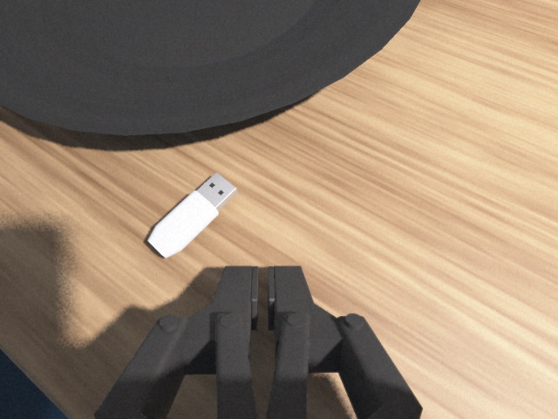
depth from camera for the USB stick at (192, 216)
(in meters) 0.133 m or so.
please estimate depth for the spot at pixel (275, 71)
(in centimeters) Approximately 15.7 cm.
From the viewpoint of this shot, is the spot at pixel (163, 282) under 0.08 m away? No
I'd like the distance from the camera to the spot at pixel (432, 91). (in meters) Roughly 0.162 m.
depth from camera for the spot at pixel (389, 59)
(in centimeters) 17.3 cm or so.
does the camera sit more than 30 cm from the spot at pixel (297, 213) No
